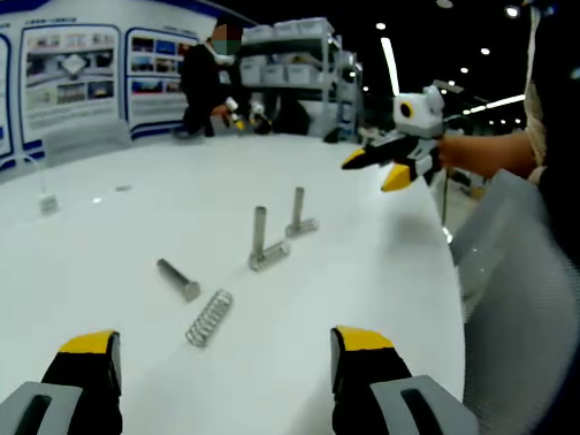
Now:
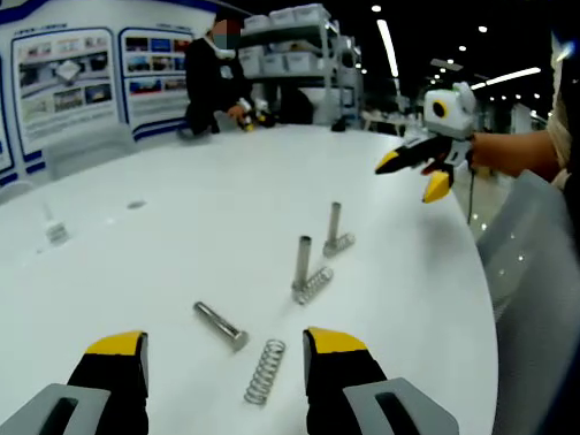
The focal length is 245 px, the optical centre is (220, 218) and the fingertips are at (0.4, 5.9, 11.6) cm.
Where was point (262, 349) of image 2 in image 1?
[210, 298]
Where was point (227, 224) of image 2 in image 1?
[201, 206]
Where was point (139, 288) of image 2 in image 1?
[114, 249]
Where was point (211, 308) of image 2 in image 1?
[172, 266]
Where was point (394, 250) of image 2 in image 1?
[356, 236]
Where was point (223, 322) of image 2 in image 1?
[179, 274]
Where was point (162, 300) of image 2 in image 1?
[132, 259]
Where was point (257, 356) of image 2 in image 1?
[204, 304]
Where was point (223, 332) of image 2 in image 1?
[178, 283]
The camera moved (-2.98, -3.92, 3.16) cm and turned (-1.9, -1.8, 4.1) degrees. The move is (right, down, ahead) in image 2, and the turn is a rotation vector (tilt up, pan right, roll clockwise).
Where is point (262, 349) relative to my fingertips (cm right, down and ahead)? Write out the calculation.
Match in image 1: (210, 298)
Lens distortion: too large to triangulate
Depth: about 17.2 cm
Right of the camera: about 3.3 cm
Down from the camera: about 10.3 cm
From the fingertips = (right, down, depth) - fingertips = (3.3, 10.3, 17.2) - (0.4, 5.9, 11.6) = (2.9, 4.4, 5.6) cm
If I closed now, would that point be between the fingertips? no
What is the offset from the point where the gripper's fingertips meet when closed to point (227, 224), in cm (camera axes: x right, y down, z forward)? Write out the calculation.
Match in image 1: (201, 206)
Lens distortion: small
Corrected for the turn = (201, 206) rotated by (1.9, 1.8, -4.1) degrees = (208, 199)
Shift in y = 199 - 224 = -25 px
Pixels from centre = 199 - 218 = -19 px
Depth = (focal length * move down - pixels from centre * move ahead) / shift = (245 * (-3.92) - (-19) * 3.16) / (-25) = (-960.4 - (-60.04)) / (-25) = -900.36 / (-25) = 36.0 cm
Right of the camera = (x - centre x) * depth / focal length = (227 - 220) * 36.0 / 245 = 1.0 cm
Down from the camera = (y - centre y) * depth / focal length = (224 - 218) * 36.0 / 245 = 0.9 cm
From the fingertips = (right, down, depth) - fingertips = (1.0, 0.9, 36.0) - (0.4, 5.9, 11.6) = (0.6, -5.0, 24.4) cm
If I closed now, would that point be between the fingertips? no
